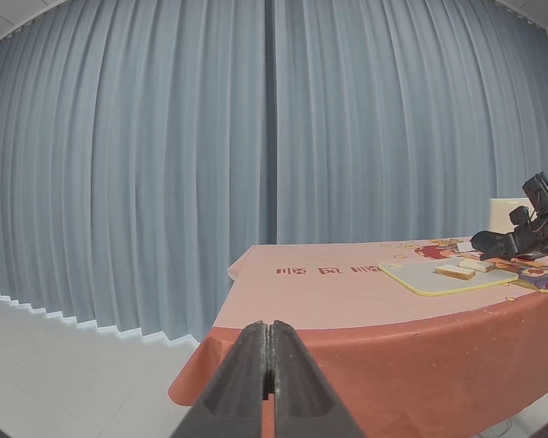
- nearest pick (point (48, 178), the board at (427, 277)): board at (427, 277)
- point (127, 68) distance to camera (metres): 1.25
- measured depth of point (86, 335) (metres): 1.27
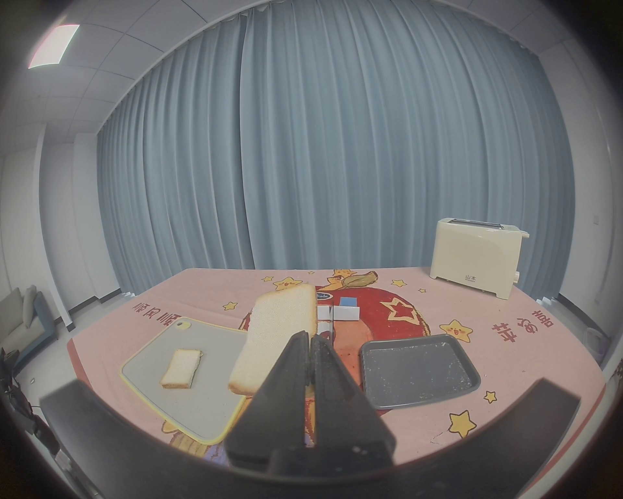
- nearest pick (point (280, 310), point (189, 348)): point (280, 310)
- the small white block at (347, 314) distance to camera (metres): 0.30
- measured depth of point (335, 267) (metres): 1.07
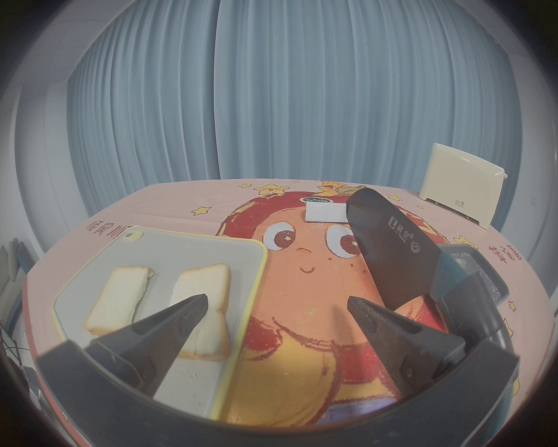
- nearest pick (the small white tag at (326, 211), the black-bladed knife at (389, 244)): black-bladed knife
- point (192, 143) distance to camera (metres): 0.86
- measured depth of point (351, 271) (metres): 0.13
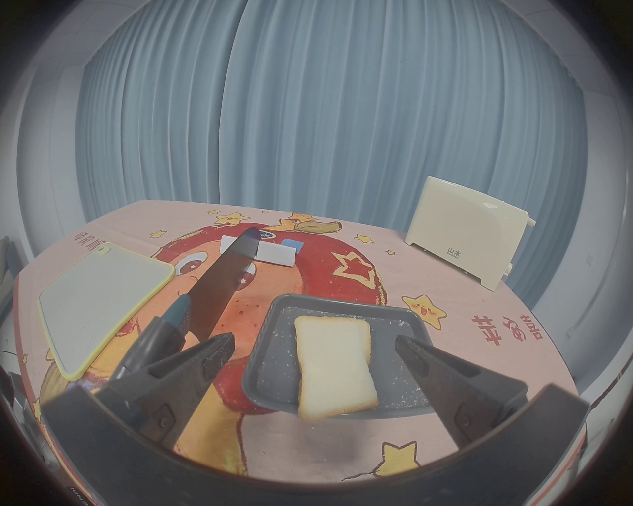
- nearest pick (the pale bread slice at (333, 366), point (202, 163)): pale bread slice at (333, 366)
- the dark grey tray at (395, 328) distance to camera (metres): 0.16
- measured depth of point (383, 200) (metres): 0.89
